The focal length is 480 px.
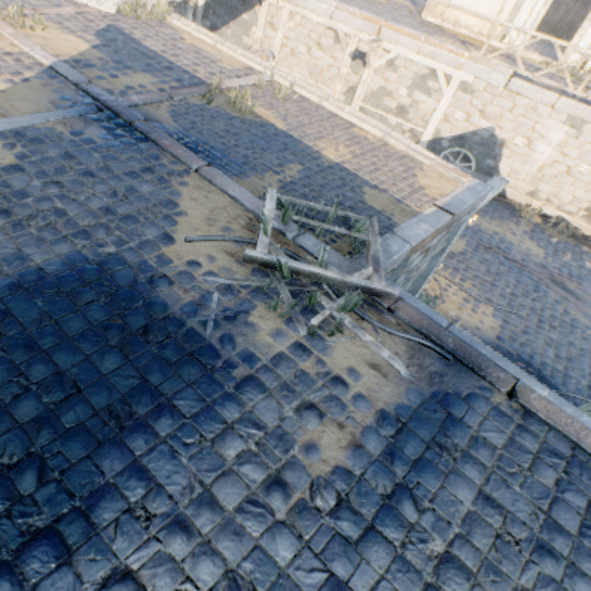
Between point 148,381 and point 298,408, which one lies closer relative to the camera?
point 148,381

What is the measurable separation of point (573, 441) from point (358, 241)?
10.0 feet

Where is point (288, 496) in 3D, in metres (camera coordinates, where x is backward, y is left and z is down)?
(-3.57, 0.08, 1.51)

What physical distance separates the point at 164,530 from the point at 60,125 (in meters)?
5.73

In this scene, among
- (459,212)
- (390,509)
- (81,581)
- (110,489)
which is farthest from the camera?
(459,212)

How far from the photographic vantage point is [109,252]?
4853mm

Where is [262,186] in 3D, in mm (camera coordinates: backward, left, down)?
(-6798, 509, -1536)

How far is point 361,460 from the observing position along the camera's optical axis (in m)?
4.01

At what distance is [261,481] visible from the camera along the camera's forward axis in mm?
3582

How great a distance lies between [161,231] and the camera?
536cm

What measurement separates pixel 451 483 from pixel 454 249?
10.4 m

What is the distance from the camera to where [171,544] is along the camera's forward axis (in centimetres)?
305

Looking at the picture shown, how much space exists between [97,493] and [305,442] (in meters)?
1.68

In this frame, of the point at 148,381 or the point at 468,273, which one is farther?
the point at 468,273

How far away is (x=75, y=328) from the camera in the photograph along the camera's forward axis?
4.02 meters

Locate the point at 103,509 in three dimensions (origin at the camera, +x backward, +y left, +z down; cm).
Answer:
(-305, 131, 146)

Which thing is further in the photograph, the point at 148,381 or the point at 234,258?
the point at 234,258

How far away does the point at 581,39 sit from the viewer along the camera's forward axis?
17.3m

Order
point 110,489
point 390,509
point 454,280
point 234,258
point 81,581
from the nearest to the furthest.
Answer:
point 81,581 → point 110,489 → point 390,509 → point 234,258 → point 454,280

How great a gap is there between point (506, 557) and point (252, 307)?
2953mm

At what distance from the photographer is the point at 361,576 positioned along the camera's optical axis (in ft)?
10.9

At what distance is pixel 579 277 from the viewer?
14578mm

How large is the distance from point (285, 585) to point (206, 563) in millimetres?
539
